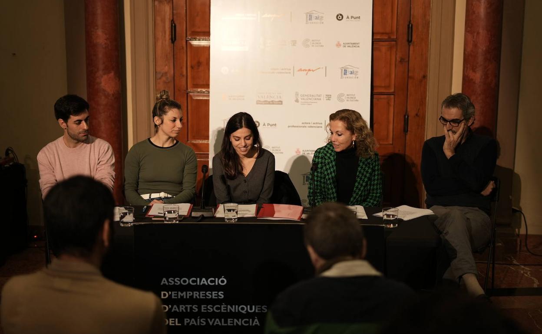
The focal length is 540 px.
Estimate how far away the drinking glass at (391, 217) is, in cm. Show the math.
Edge pixels: (390, 207), (390, 228)
True size: about 11.0 cm
Apparent size = 228 - 207 = 21 px
Distance from the camera = focal length * true size / apparent size = 540 * 11.0 / 21 = 282.9 cm
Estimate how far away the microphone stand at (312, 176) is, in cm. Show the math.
Edge pixels: (313, 163), (313, 206)
True size: about 25.9 cm
Apparent size = 206 - 163 = 43 px
Distance from the camera = focal length * true size / apparent size = 540 * 25.9 / 43 = 325.3 cm
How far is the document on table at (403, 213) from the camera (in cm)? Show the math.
Edge pixels: (373, 215), (433, 213)
True size: about 35.3 cm
Apparent size = sqrt((433 - 373)^2 + (215 - 213)^2) = 60 px
Distance from the camera = focal length * true size / apparent size = 540 * 35.3 / 60 = 317.7 cm
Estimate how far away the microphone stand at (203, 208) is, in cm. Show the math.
Edge pixels: (208, 167), (196, 219)
True size: about 28.5 cm
Apparent size = sqrt((208 - 196)^2 + (219 - 167)^2) = 53 px
Distance from the camera = focal length * true size / apparent size = 540 * 28.5 / 53 = 290.4 cm
